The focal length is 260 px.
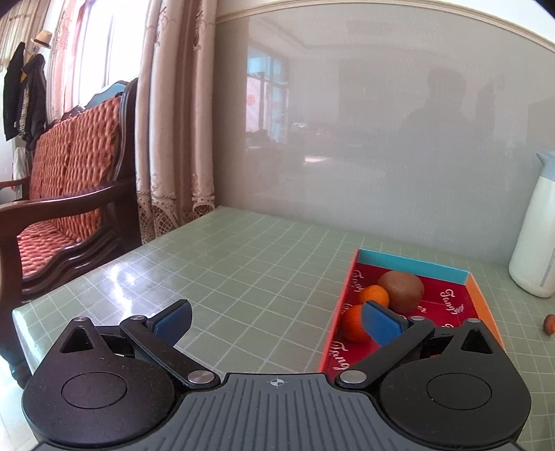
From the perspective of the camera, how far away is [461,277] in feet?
0.918

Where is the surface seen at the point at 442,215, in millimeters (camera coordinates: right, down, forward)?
(348, -52, 464)

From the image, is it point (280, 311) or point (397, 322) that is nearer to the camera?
point (397, 322)

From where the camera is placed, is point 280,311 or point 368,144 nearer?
point 280,311

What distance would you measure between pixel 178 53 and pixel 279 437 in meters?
0.711

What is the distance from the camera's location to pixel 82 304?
0.261 metres

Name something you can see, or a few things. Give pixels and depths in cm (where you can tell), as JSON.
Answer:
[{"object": "brown kiwi", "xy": [401, 290], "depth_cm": 27.8}, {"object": "shallow box", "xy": [413, 265], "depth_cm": 30.5}, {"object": "loose fruit", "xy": [550, 323]}]

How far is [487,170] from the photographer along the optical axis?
1.261 ft

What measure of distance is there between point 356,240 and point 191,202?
17.65 inches

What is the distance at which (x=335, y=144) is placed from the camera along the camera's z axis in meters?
0.523

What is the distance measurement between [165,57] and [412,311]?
27.76 inches

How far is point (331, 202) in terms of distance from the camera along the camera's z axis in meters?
0.571

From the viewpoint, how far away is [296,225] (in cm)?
55.1

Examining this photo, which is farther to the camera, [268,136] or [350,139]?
[268,136]

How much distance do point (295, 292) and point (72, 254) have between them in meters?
0.634

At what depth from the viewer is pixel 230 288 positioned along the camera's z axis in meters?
0.333

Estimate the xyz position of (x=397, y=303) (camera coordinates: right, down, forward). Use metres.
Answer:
(0.144, 0.076, 0.280)

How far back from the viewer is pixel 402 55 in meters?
0.385
